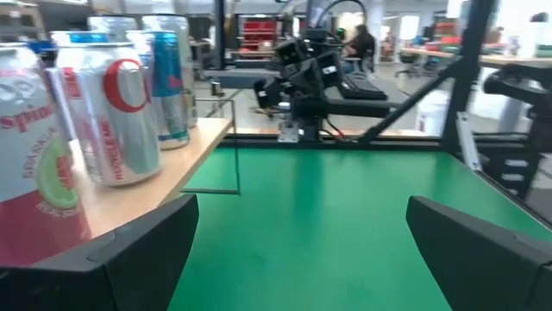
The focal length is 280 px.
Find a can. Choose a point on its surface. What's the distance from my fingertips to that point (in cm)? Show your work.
Where the fingertips would meet: at (304, 207), depth ≈ 11.0 cm
Can: at (100, 68), depth ≈ 21.8 cm
Ahead = object depth - fingertip depth = 21.8 - 11.0 = 10.8 cm
Right of the fingertips ≈ -15.1 cm
Down from the fingertips ≈ -9.0 cm
Total distance = √(ahead² + right² + down²) = √(10.8² + (-15.1)² + (-9.0)²) = 20.6 cm
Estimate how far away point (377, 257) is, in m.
0.373
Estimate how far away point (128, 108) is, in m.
0.237
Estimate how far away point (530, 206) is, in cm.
47.0
